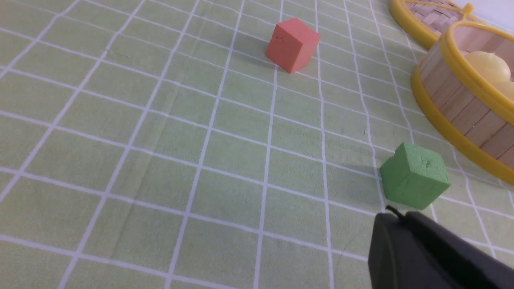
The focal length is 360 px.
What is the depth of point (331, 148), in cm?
30.7
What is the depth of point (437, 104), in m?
0.385
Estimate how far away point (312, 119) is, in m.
0.326
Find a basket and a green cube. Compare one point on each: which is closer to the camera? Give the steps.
Basket: at (453, 100), depth ≈ 36.8 cm
Green cube: at (416, 182), depth ≈ 27.2 cm
Comparison: 27.2 < 36.8
Answer: green cube
